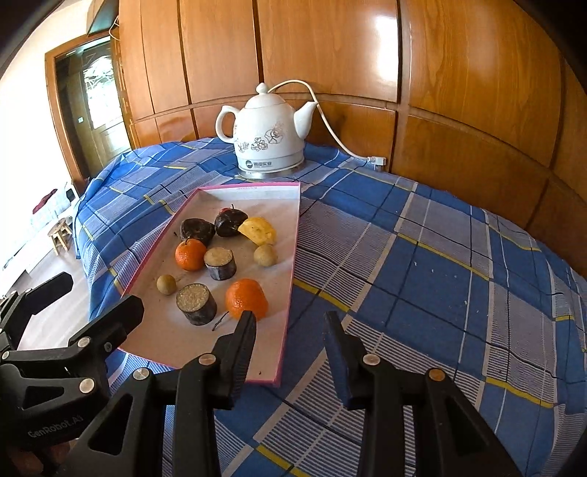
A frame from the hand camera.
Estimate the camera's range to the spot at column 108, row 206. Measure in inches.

17.7 in

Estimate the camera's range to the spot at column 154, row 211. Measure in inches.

14.0 in

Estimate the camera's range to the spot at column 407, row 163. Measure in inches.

17.0 in

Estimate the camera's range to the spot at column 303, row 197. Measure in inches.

14.4 in

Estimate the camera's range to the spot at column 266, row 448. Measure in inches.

5.0 in

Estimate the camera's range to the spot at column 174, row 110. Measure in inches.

29.3 in

